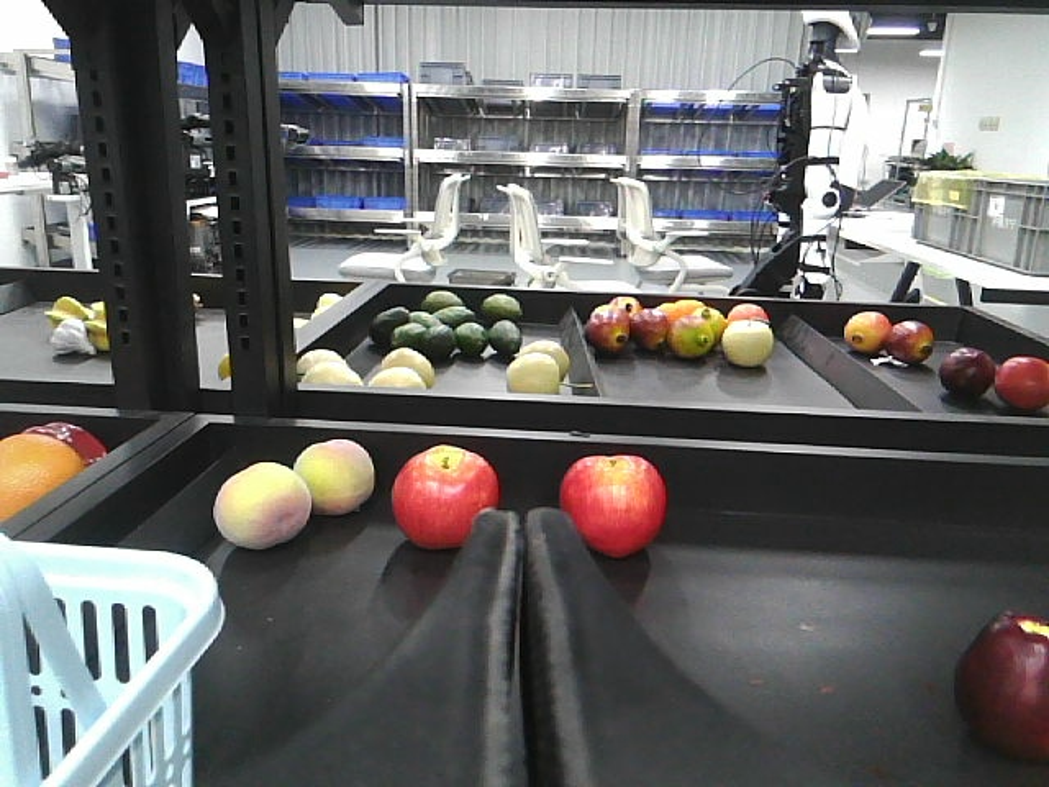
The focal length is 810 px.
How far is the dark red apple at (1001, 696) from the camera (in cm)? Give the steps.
Actual size ≈ 8.1 cm
Opposite edges: (1001, 614), (1001, 751)
Size in pixels = 751 − 614 = 137 px
Depth = focal length × actual size / size in pixels = 810 × 8.1 / 137 = 47.9 cm
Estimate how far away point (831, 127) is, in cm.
214.3
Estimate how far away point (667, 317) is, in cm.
142.5
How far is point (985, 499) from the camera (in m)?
0.805
